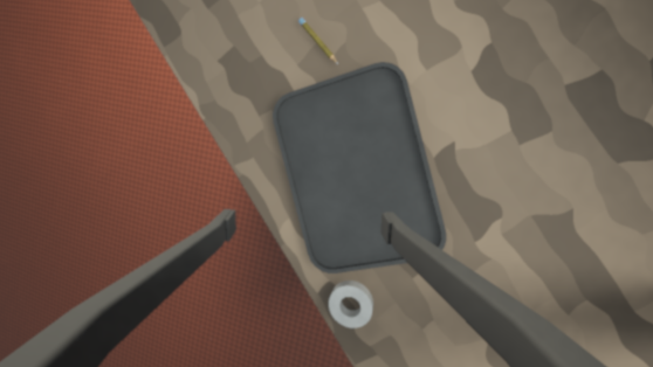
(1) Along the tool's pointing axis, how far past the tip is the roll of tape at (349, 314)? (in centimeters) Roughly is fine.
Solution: 24 centimetres or so.
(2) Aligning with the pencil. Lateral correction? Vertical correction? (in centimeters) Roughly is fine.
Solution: It needs 1 centimetre to the right and 16 centimetres up.
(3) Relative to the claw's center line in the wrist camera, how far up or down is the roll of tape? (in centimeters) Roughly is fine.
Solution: You need 25 centimetres down.
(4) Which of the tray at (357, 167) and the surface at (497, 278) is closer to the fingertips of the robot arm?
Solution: The tray is nearer.
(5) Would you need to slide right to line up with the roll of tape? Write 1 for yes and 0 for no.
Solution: 1
